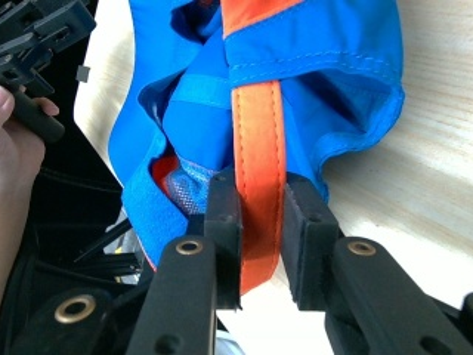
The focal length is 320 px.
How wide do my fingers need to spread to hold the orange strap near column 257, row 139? around 1.4cm
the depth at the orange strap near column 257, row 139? around 9.1cm
